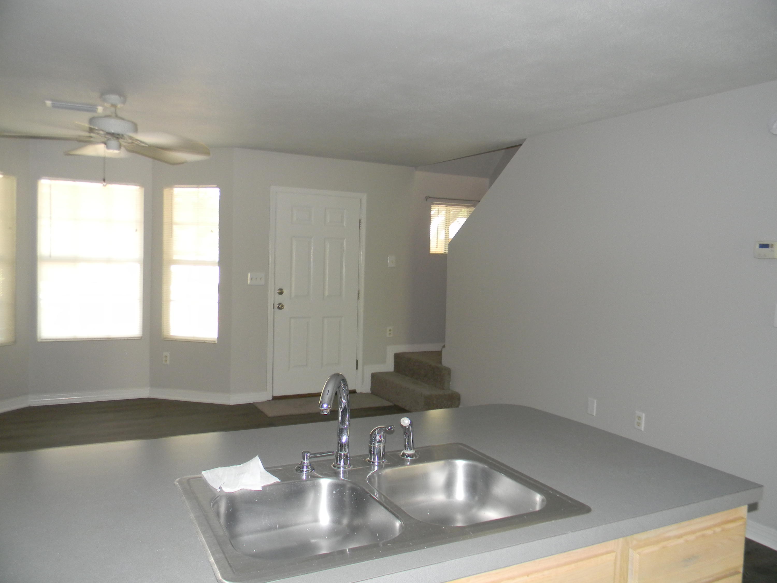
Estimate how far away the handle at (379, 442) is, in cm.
169.2
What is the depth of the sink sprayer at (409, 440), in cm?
176.4
